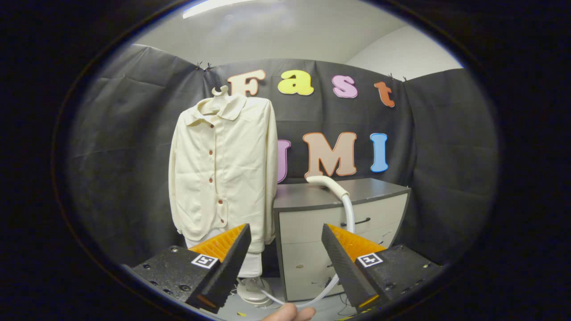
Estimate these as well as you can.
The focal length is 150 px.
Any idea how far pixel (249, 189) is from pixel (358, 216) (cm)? Approx. 37.7 centimetres
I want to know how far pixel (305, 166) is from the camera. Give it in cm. Approx. 88.4 centimetres
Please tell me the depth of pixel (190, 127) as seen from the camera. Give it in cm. Approx. 43.2 centimetres
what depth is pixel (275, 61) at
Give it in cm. Approx. 78.4 centimetres
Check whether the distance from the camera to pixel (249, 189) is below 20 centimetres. No
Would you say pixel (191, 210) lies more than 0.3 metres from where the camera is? Yes
